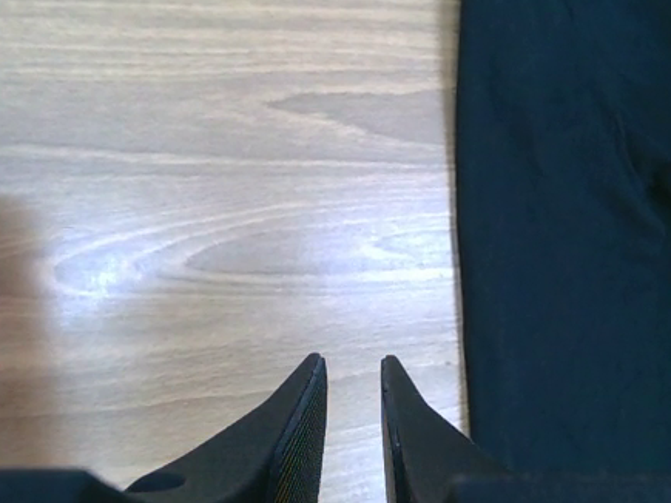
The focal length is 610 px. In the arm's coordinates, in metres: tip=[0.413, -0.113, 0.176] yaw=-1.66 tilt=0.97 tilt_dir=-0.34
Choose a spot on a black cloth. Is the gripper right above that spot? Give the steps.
Black cloth: at (637, 64)
Going straight down, the gripper lands at: (254, 345)
Offset right in the image ≈ 0.229 m
Offset up in the image ≈ 0.170 m
Image right, in the arm's axes = (cos(yaw), sin(yaw)) = (cos(-1.66), sin(-1.66)) = (-0.089, -0.996)
Image up, in the arm's axes = (-sin(yaw), cos(yaw)) = (0.996, -0.089)
Move = offset right × image right + offset up × image up = 0.229 × (-0.089, -0.996) + 0.170 × (0.996, -0.089) = (0.149, -0.243) m
Target = tip + move = (0.413, -0.113) + (0.149, -0.243) = (0.562, -0.356) m
Distance to move = √(0.149² + (-0.243)²) = 0.285 m
Lined up (within 0.02 m)? 0.285 ≥ 0.02, so no
